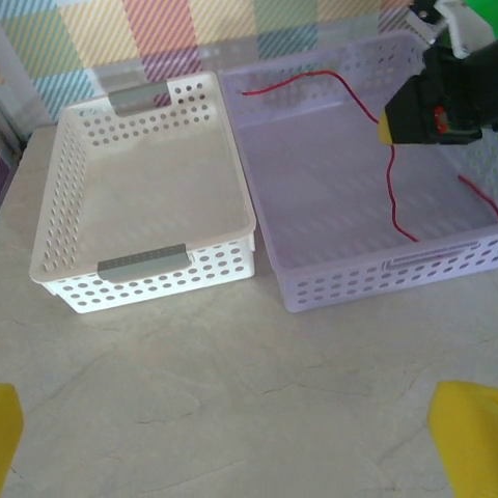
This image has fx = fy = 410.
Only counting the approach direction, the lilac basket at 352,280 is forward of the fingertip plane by two hundred thirty-four millimetres.
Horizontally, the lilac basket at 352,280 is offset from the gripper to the right.
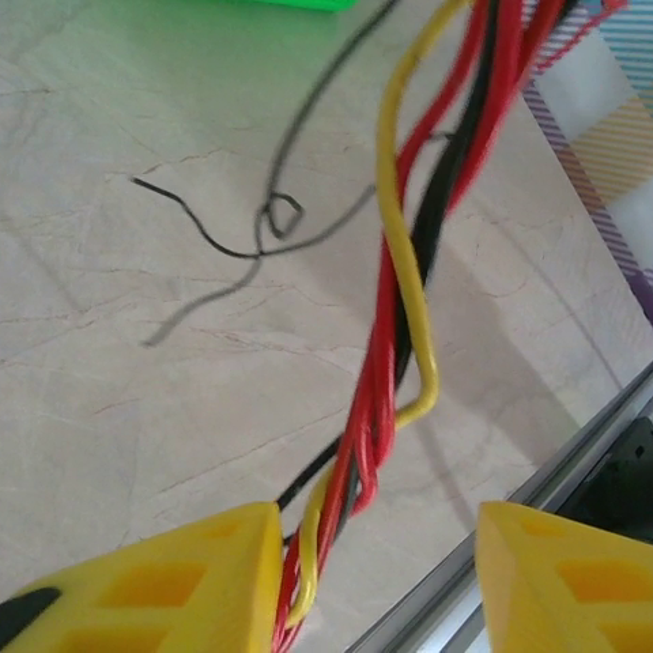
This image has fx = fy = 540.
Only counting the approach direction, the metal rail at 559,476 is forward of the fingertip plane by two hundred seven millimetres.
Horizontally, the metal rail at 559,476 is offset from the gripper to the right.
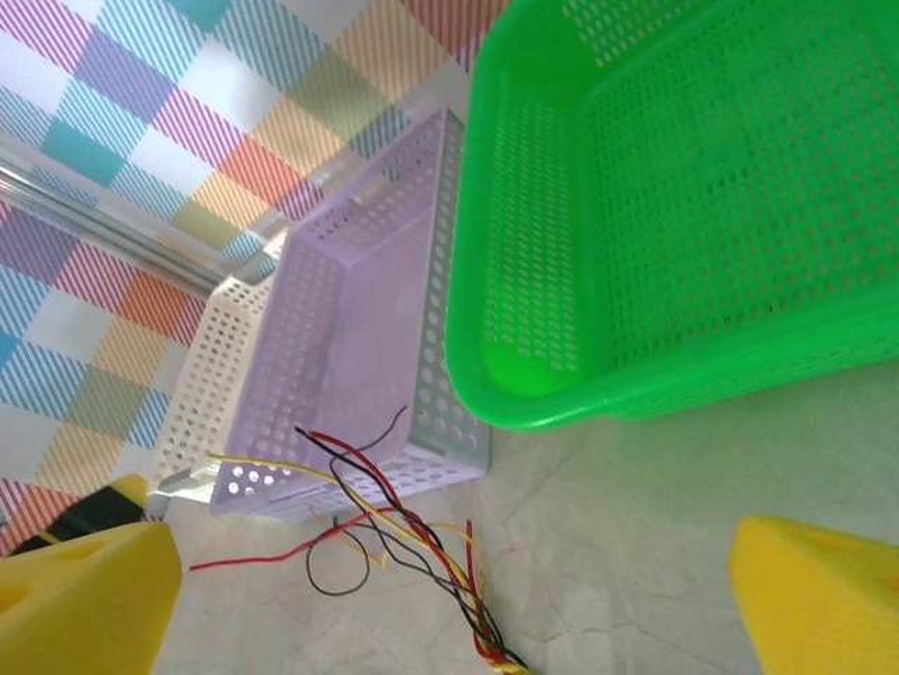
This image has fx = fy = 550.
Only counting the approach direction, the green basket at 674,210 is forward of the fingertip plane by two hundred eighty millimetres.
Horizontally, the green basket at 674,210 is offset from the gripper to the right.
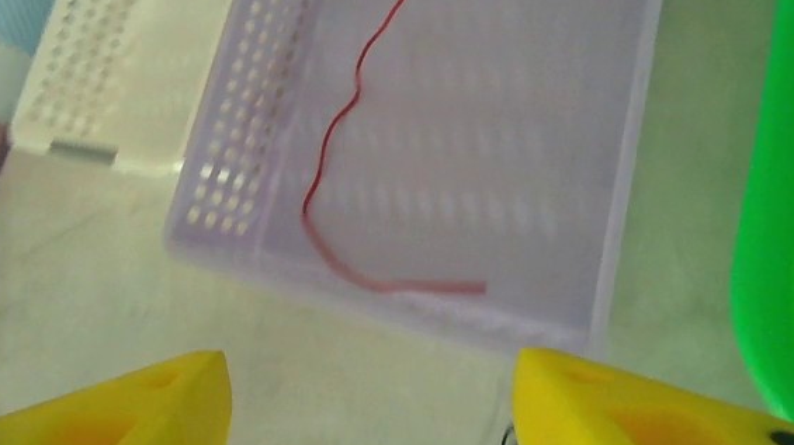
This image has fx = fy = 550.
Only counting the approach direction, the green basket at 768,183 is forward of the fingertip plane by one hundred three millimetres.
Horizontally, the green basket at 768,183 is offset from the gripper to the right.
